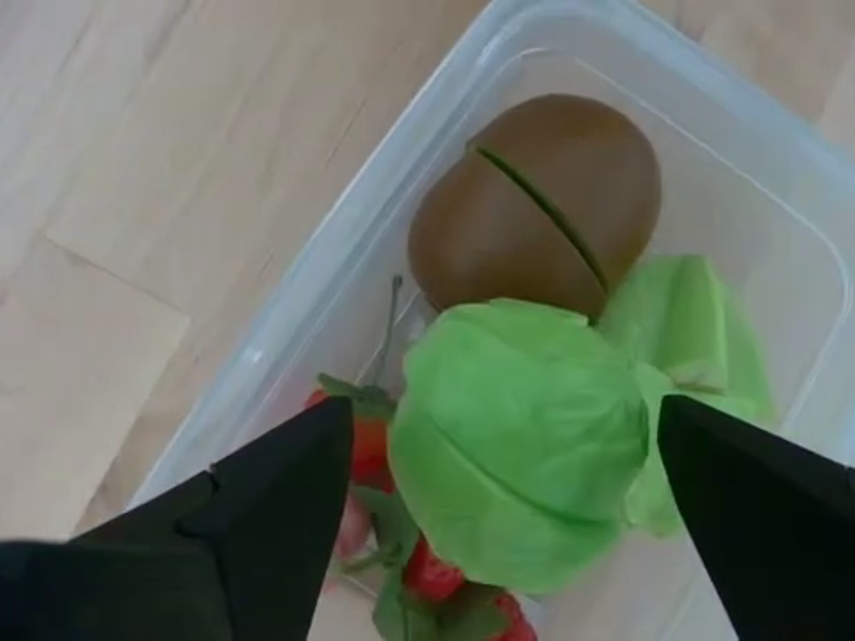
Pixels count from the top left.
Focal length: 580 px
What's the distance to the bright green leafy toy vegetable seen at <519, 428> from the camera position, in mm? I'd estimate 102 millimeters.
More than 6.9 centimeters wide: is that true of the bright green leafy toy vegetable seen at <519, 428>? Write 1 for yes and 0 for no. 0
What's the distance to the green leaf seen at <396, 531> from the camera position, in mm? Maybe 129 millimeters.
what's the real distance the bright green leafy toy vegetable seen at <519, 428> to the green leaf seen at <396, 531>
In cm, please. Just about 4.6 centimeters.
